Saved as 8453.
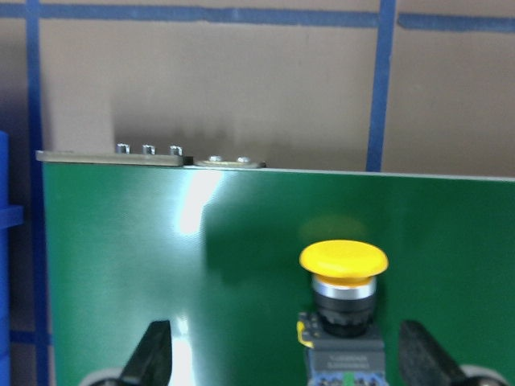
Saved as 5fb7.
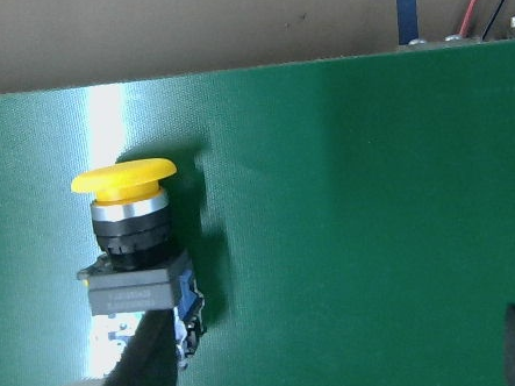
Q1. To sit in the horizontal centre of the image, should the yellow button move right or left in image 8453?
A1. left

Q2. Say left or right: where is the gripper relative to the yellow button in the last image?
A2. right

